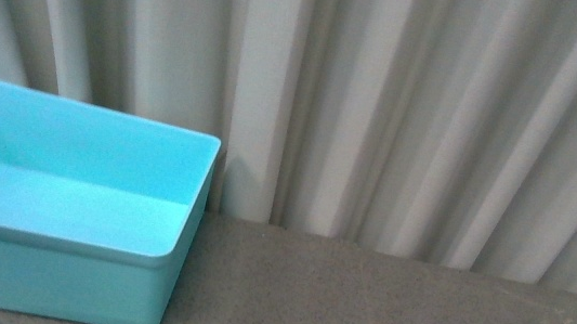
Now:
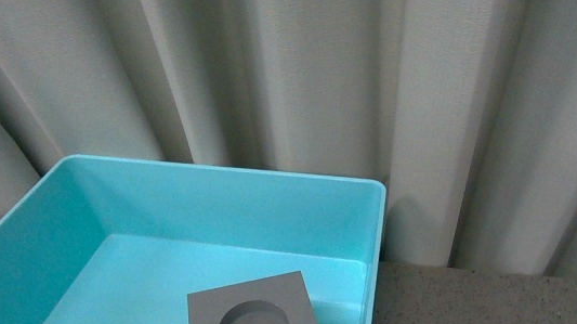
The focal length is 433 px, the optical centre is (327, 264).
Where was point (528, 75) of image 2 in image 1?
[326, 82]
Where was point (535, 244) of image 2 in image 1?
[329, 209]
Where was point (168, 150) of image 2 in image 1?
[34, 81]
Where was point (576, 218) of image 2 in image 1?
[357, 193]
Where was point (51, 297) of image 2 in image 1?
out of view
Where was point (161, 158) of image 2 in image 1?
[26, 86]
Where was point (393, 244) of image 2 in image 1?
[225, 199]
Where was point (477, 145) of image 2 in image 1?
[290, 123]
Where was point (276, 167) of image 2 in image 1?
[134, 116]
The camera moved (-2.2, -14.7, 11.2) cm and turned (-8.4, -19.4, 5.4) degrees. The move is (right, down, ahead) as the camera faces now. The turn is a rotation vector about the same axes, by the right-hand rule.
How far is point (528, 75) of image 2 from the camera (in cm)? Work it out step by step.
Same point in image 1: (326, 82)
Lens distortion: small
With the camera's turn undone = (326, 82) rotated by (8.4, 19.4, -5.4) degrees = (461, -18)
Shift in y = -18 − 75 = -93 px
Pixels from centre = -18 − 264 = -282 px
Depth = (focal length × move down − pixels from centre × move ahead) ÷ shift = (433 × (-14.7) − (-282) × 11.2) ÷ (-93) = (-6365.1 − (-3158.4)) ÷ (-93) = -3206.7 ÷ (-93) = 34.5 cm
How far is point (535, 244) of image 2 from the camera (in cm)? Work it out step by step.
Same point in image 1: (329, 209)
Lens distortion: small
With the camera's turn undone = (329, 209) rotated by (8.4, 19.4, -5.4) degrees = (475, 129)
Shift in y = 129 − 244 = -115 px
Pixels from centre = 129 − 264 = -135 px
Depth = (focal length × move down − pixels from centre × move ahead) ÷ shift = (433 × (-14.7) − (-135) × 11.2) ÷ (-115) = (-6365.1 − (-1512)) ÷ (-115) = -4853.1 ÷ (-115) = 42.2 cm
